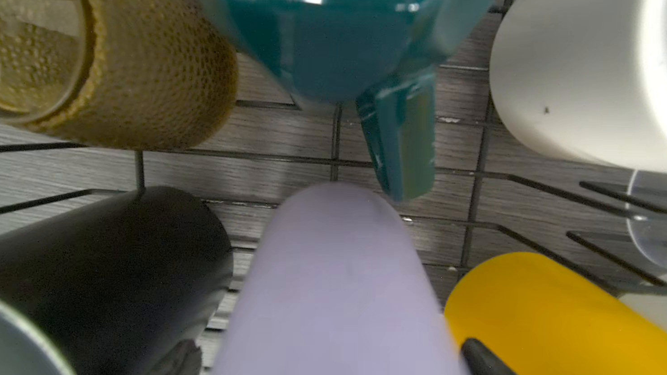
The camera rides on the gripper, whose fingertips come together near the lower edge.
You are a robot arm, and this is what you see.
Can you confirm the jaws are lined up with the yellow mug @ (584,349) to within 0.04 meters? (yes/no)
No.
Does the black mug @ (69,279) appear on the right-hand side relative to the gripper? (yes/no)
No.
